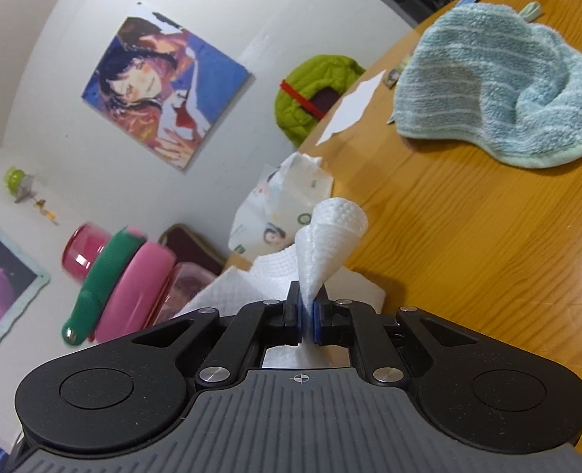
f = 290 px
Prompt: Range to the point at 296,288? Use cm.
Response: approximately 11.7 cm

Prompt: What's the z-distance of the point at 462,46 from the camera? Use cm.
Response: approximately 13.9 cm

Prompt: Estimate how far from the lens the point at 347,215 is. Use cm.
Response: approximately 13.7 cm

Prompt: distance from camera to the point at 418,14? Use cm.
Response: approximately 248.7 cm

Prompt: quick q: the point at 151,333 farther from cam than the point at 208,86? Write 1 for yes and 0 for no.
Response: 0

